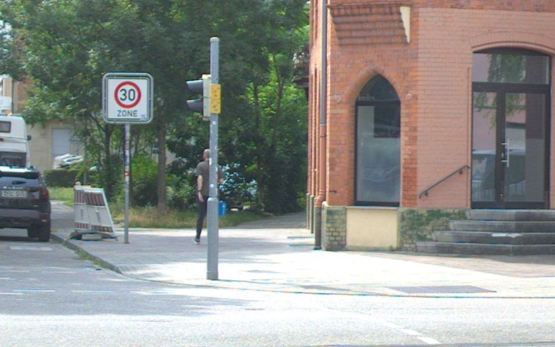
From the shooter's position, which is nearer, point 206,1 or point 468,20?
point 468,20

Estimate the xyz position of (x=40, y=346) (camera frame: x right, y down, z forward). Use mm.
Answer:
(-1916, 1391, 16316)

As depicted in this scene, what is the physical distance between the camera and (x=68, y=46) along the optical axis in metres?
57.7

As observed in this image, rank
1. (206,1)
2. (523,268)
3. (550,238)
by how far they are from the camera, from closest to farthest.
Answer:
(523,268) < (550,238) < (206,1)

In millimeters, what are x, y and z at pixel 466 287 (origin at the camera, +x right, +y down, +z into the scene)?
(2533, 1518, 26844)

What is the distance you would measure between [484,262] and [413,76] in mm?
4118

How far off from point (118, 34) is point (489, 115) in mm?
27094

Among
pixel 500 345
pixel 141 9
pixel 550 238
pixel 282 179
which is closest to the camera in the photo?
pixel 500 345

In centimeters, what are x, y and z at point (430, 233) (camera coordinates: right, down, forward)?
(263, 102, 3449)

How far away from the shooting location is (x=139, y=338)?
673 inches

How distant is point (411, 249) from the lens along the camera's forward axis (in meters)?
34.7

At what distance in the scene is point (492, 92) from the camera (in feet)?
132

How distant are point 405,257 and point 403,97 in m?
7.81

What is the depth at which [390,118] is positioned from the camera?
39254mm

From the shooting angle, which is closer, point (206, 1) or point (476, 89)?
point (476, 89)

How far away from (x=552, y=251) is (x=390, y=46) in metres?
4.62

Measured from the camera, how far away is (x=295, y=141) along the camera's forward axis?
68.4 metres

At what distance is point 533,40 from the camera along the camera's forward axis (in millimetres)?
35036

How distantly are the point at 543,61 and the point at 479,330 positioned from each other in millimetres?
22451

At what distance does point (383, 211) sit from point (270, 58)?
23252mm

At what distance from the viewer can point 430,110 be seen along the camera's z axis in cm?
3448

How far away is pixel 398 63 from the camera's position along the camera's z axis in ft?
114

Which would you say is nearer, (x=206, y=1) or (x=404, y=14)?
(x=404, y=14)
